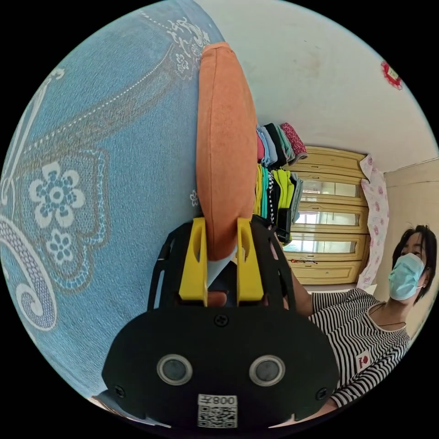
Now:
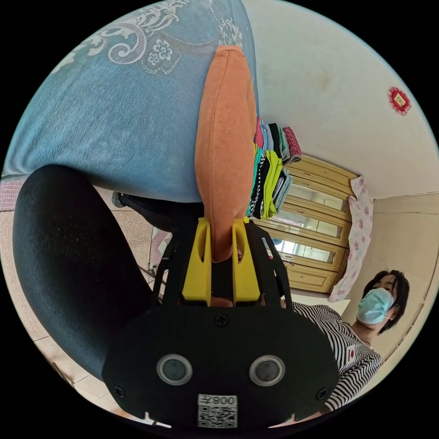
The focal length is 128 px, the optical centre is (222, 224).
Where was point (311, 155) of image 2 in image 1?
[314, 144]
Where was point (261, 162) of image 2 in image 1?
[270, 186]
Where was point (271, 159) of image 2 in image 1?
[281, 180]
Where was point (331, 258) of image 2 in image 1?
[353, 247]
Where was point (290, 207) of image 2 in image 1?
[304, 206]
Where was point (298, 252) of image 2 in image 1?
[318, 249]
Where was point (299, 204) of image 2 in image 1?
[313, 200]
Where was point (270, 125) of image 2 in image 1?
[266, 126]
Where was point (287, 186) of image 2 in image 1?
[299, 192]
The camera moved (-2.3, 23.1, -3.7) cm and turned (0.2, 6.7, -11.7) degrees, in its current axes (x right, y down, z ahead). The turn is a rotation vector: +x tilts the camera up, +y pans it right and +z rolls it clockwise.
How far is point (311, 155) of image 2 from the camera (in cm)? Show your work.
Same point in image 1: (314, 144)
Lens distortion: too large to triangulate
Depth ≈ 167.0 cm
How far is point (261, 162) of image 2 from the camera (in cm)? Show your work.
Same point in image 1: (270, 186)
Lens distortion: too large to triangulate
Depth ≈ 70.5 cm
